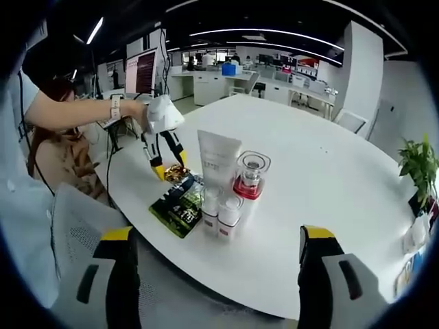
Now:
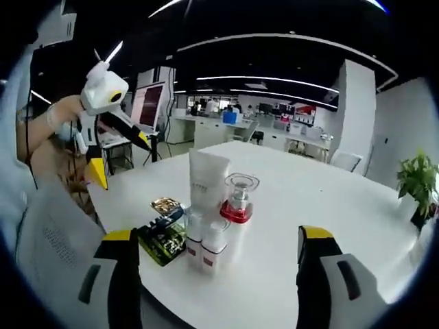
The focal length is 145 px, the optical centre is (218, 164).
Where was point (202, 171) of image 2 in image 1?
[212, 151]
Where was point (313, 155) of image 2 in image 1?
[317, 108]
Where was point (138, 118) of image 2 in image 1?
[134, 87]
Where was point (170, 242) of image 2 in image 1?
[186, 213]
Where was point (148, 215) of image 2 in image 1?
[161, 187]
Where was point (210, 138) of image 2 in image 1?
[211, 91]
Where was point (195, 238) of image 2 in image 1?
[212, 213]
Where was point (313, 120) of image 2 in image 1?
[316, 72]
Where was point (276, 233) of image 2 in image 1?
[283, 196]
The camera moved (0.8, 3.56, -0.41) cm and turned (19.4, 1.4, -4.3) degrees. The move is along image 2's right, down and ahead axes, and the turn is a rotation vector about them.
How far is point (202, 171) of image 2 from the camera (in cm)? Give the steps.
In image 1: (212, 151)
Lens distortion: small
Without the rotation = (212, 151) rotated by (-19.4, -1.4, 4.3) degrees = (207, 200)
Shift in y = 200 - 171 = 29 px
Pixels from centre = 200 - 164 = 36 px
Depth = (focal length * move down - pixels from centre * move ahead) / shift = (145 * 3.56 - 36 * (-0.41)) / 29 = (516.2 - (-14.76)) / 29 = 530.96 / 29 = 18.3 cm
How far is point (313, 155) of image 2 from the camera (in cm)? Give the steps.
In image 1: (317, 108)
Lens distortion: too large to triangulate
Depth ~ 363.1 cm
